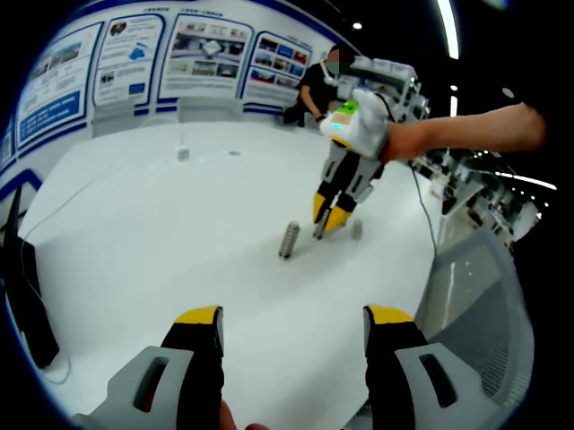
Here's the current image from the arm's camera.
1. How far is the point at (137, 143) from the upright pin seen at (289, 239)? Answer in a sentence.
The actual distance between the point at (137, 143) and the upright pin seen at (289, 239) is close to 0.665 metres.
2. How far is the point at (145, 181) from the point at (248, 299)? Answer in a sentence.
The actual distance between the point at (145, 181) and the point at (248, 299) is close to 0.338 metres.
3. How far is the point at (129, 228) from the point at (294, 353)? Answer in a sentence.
The actual distance between the point at (129, 228) and the point at (294, 353) is close to 0.280 metres.
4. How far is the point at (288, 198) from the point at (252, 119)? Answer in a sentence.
The actual distance between the point at (288, 198) and the point at (252, 119) is close to 2.303 metres.
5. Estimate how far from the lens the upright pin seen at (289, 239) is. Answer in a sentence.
Measured from the camera, the upright pin seen at (289, 239) is 0.237 metres away.
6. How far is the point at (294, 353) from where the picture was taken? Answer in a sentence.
The distance from the camera to the point at (294, 353) is 0.155 metres.
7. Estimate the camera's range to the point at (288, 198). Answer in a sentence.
As far as I can tell, the point at (288, 198) is 0.397 metres from the camera.
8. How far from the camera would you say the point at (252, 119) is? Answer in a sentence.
From the lens, the point at (252, 119) is about 2.247 metres away.
